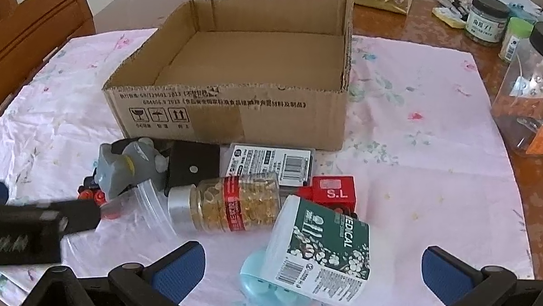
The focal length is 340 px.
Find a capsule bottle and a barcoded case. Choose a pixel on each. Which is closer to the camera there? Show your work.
Capsule bottle: at (226, 204), depth ≈ 25.6 cm
Barcoded case: at (271, 161), depth ≈ 32.6 cm
Depths: 25.6 < 32.6
Closer: capsule bottle
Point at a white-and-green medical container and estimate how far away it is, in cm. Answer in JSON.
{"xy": [326, 256], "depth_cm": 20.4}
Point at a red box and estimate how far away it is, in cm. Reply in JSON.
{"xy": [331, 190], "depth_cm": 28.4}
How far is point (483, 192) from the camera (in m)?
0.320
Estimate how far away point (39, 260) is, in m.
0.089
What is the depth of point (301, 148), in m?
0.340
